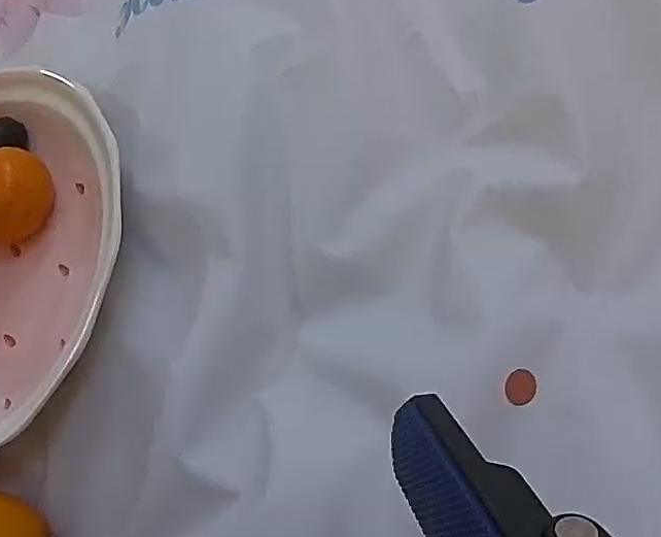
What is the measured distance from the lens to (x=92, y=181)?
0.837 feet

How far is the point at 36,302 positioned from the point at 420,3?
202mm

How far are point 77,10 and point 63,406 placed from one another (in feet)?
0.64

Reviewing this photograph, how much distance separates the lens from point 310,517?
7.29 inches

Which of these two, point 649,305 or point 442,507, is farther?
point 649,305

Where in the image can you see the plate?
[48,332]

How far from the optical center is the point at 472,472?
0.10 metres

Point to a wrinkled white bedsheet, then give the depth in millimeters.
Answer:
[511, 221], 199 millimeters

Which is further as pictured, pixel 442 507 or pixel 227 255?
pixel 227 255

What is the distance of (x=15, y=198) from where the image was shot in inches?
9.53

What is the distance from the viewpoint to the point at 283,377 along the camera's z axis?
0.21 metres

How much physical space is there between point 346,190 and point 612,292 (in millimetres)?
97

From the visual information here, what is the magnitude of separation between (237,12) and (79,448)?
190 mm

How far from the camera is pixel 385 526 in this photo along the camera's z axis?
178mm

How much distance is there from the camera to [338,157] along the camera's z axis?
225mm

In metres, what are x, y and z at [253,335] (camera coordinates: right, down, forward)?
(-0.026, 0.023, 0.215)

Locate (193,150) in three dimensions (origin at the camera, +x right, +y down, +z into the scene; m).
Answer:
(-0.053, -0.046, 0.239)

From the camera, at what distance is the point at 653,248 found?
18.4 centimetres

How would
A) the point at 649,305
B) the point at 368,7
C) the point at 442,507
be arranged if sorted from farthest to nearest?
the point at 368,7, the point at 649,305, the point at 442,507
